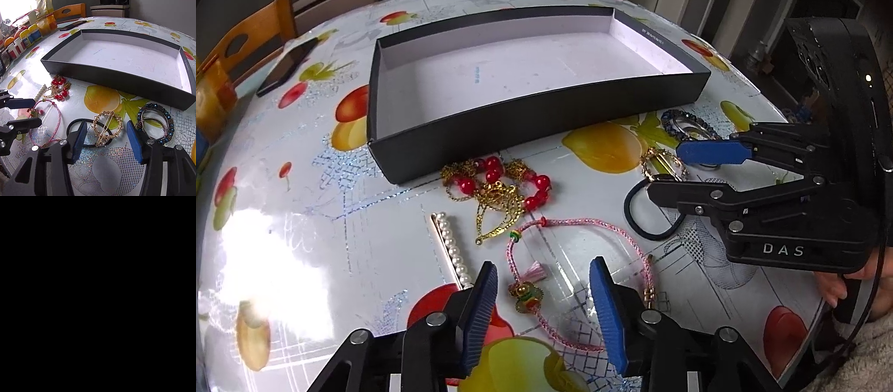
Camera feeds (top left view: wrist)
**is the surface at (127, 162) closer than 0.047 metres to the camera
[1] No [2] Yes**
[1] No

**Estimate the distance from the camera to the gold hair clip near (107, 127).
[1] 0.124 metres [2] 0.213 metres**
[1] 0.124 metres

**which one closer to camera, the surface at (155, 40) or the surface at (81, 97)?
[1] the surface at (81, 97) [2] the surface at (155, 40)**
[1] the surface at (81, 97)

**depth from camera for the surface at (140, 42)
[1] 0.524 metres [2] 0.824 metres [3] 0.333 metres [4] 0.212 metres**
[4] 0.212 metres

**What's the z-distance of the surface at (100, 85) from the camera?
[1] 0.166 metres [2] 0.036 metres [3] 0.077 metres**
[1] 0.166 metres

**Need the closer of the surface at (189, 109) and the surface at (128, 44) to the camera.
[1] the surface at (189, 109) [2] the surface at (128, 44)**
[1] the surface at (189, 109)

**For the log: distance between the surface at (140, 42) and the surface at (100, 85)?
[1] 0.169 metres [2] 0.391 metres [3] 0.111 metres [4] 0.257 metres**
[1] 0.169 metres

